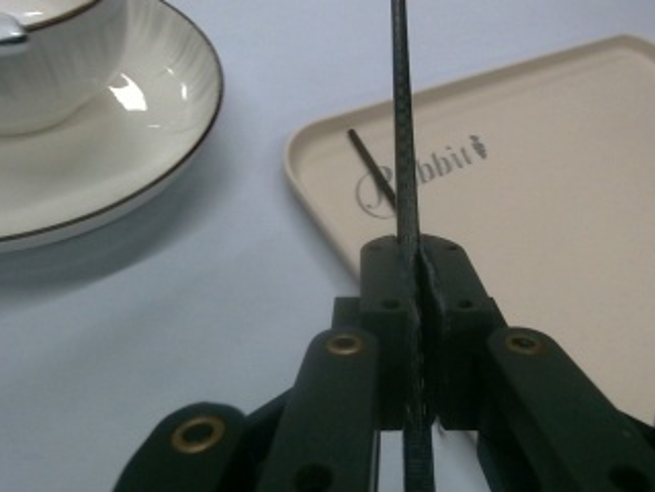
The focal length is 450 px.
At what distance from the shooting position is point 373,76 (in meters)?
0.30

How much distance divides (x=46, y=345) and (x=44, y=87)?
97 mm

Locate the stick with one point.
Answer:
(404, 124)

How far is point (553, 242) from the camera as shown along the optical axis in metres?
0.24

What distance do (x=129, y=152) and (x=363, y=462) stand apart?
0.688ft

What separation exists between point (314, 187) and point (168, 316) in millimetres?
94

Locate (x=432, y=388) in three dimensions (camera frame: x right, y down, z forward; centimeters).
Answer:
(1.9, 2.6, 8.0)

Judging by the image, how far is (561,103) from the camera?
31.1 centimetres

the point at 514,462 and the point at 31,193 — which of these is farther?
the point at 31,193

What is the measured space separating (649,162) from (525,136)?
0.317 ft

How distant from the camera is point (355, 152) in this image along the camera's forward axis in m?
0.25

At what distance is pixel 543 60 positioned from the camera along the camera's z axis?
0.33 meters

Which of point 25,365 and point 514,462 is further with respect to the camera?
point 25,365

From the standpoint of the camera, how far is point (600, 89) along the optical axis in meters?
0.33

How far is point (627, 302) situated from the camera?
0.727ft

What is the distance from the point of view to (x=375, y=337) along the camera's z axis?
0.240 feet

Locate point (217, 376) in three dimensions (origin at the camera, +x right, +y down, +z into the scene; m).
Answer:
(-0.042, 0.050, 0.175)
